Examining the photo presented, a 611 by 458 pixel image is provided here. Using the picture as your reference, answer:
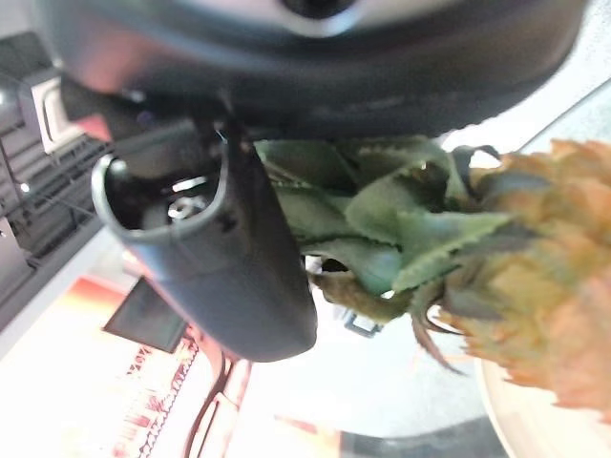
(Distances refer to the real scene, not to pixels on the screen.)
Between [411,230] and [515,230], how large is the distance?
27 mm

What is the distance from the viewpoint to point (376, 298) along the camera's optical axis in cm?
9.3

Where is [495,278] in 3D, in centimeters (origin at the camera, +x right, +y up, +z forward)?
(5.5, -1.2, 8.2)

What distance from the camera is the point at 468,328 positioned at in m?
0.09

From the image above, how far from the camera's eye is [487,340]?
89mm

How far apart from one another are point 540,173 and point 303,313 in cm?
7.9

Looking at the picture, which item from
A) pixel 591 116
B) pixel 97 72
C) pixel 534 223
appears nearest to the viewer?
pixel 97 72

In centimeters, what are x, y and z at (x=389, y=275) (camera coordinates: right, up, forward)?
(2.6, -1.1, 8.7)

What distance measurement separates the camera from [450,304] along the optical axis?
8.8 cm

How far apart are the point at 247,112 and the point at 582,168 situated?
0.09 metres

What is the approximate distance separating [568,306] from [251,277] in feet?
0.28

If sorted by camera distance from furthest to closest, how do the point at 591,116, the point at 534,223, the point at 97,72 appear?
the point at 591,116 → the point at 534,223 → the point at 97,72

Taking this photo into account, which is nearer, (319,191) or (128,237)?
(128,237)

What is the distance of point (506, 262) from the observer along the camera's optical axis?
0.08m

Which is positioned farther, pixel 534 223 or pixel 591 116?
pixel 591 116

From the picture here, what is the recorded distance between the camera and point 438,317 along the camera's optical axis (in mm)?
96

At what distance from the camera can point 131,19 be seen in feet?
0.13

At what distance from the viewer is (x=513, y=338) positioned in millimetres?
85

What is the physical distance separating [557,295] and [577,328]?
10 mm

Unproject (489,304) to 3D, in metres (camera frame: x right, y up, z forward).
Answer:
(0.055, -0.020, 0.084)

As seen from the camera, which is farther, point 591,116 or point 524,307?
point 591,116

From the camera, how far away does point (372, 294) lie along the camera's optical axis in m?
0.09

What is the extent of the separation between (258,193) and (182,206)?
0.58 inches
